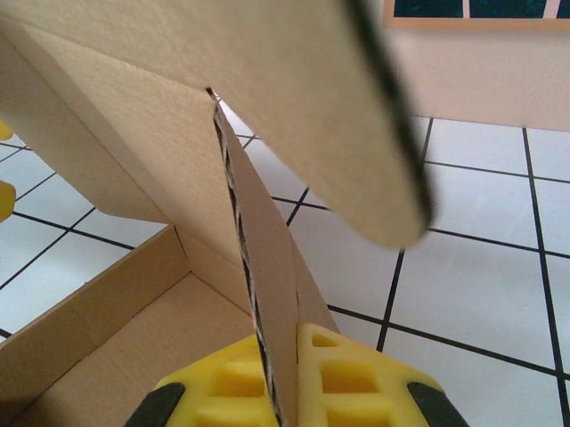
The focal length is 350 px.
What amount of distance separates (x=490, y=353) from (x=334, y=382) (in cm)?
19.1

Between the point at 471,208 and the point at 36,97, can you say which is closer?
the point at 36,97

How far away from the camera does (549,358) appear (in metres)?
0.209

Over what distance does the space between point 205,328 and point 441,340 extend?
0.157m

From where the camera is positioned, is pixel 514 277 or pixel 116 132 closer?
pixel 116 132

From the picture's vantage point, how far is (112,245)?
12.39 inches

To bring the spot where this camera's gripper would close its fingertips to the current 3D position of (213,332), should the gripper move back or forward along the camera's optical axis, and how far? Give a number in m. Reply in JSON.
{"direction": "forward", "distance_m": 0.148}

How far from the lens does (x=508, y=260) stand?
26.5cm

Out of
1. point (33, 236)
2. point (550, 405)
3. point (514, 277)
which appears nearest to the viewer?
point (550, 405)

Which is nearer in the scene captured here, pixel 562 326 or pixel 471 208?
pixel 562 326

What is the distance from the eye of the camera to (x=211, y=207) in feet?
0.512

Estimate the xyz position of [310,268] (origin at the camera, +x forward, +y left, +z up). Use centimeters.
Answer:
(27.6, -2.0, -4.0)

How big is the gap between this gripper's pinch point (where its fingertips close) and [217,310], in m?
0.171

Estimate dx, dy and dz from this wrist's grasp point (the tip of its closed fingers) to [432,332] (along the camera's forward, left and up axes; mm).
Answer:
(135, -94, -41)

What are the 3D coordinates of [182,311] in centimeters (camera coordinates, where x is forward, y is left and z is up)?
(25.5, 7.4, -6.9)

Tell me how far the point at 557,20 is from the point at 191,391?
439mm

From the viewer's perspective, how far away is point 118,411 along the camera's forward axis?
0.679 feet

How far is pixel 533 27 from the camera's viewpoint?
0.339 m

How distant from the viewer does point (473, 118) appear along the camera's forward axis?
16.28 inches

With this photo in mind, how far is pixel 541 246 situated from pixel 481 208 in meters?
0.055

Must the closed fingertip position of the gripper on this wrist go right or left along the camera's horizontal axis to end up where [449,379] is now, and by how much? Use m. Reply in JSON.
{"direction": "right", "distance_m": 0.095}

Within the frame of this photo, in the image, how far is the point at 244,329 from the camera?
241mm

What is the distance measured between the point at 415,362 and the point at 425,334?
0.021 m

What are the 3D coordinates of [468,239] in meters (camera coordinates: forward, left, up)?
(0.283, -0.148, -0.018)

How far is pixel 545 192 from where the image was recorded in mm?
316

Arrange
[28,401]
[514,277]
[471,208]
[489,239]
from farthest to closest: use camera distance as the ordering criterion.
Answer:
[471,208]
[489,239]
[514,277]
[28,401]

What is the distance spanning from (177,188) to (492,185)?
0.297 meters
